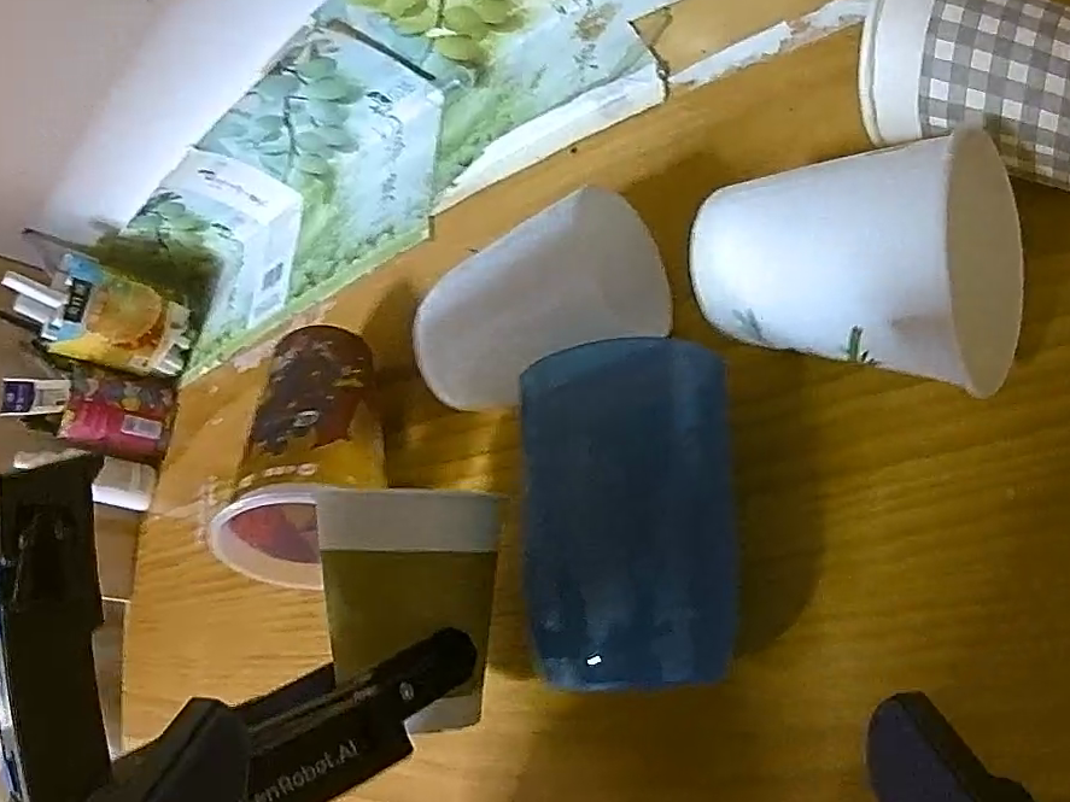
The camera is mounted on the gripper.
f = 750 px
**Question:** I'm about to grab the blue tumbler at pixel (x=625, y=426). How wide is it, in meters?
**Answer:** 0.06 m.

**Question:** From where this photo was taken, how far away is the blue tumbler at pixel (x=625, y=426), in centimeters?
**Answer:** 21 cm.

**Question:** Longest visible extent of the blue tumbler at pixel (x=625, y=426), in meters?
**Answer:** 0.10 m.

